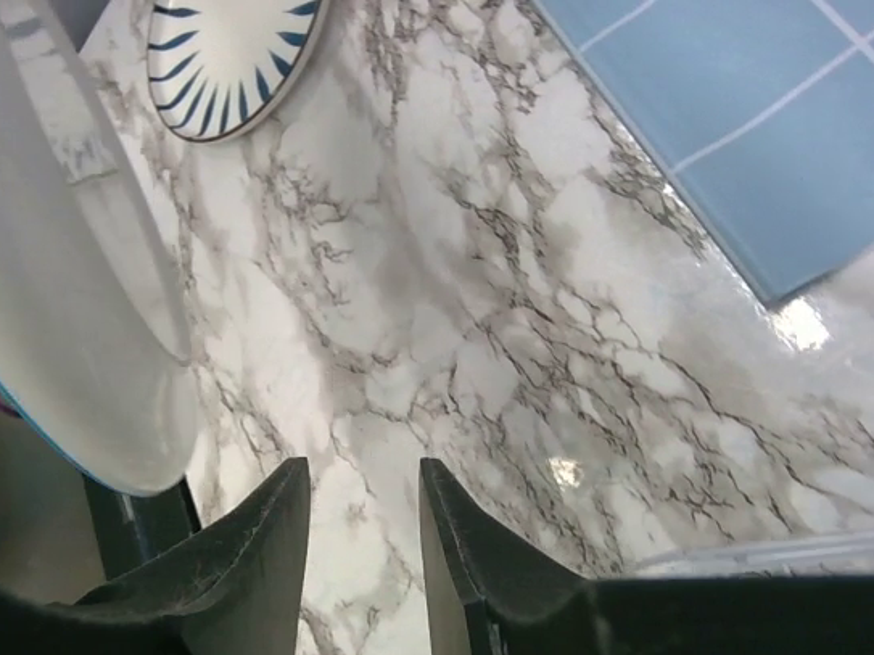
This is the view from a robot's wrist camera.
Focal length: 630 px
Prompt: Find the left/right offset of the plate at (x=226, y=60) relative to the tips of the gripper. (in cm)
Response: 11.5 cm to the left, more or less.

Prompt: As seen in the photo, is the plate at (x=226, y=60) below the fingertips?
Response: No.

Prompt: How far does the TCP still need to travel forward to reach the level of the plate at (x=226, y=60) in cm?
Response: Something like 42.1 cm.

